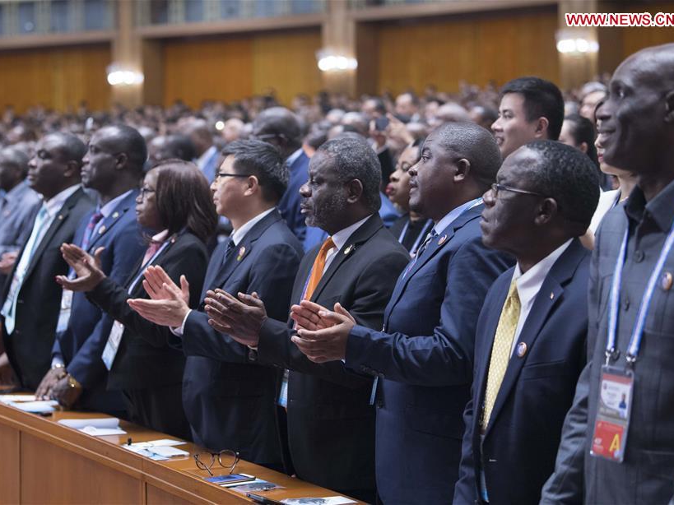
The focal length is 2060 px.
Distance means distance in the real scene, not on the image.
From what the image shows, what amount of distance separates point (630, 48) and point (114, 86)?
14.8 metres

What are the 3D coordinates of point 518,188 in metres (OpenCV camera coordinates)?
(0.44, -0.16, 5.03)

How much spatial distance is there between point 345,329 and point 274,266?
1761 millimetres

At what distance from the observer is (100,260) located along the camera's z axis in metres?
8.88

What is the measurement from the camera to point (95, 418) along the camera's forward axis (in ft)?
27.0

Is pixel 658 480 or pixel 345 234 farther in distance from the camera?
pixel 345 234

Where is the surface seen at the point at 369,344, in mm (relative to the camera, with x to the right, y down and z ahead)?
(87, 243, 5450)

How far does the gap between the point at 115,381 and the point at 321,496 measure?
215 centimetres

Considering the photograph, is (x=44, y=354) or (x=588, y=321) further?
(x=44, y=354)

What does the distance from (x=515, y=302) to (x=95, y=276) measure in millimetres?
3135

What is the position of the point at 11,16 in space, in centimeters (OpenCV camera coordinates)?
(-684, -496, 4319)

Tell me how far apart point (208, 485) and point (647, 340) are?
235 centimetres

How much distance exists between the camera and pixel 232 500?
19.0 ft

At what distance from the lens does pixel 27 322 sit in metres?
9.49

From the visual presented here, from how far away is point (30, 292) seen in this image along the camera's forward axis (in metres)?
9.52

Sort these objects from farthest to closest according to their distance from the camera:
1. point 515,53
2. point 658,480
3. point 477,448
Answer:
point 515,53
point 477,448
point 658,480

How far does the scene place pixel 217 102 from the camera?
122 feet

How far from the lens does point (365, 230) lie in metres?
6.65

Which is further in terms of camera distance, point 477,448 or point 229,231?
point 229,231

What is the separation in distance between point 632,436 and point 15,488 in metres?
4.58

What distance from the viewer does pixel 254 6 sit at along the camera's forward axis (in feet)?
124

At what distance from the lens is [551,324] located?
4.75m

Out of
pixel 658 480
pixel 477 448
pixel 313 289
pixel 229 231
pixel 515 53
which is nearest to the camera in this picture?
pixel 658 480
